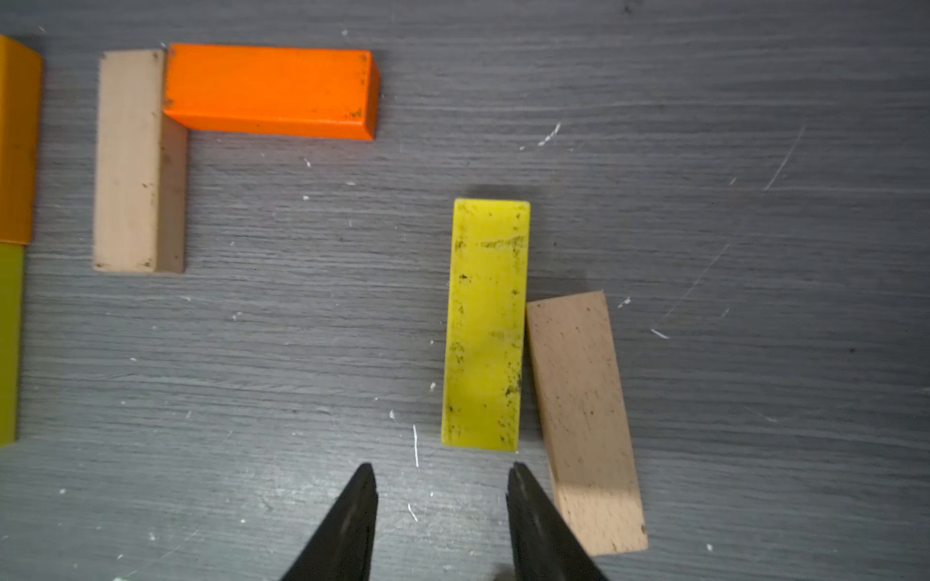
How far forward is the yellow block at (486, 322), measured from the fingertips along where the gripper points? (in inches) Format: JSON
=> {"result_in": 2}
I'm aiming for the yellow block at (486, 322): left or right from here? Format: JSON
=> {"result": "right"}
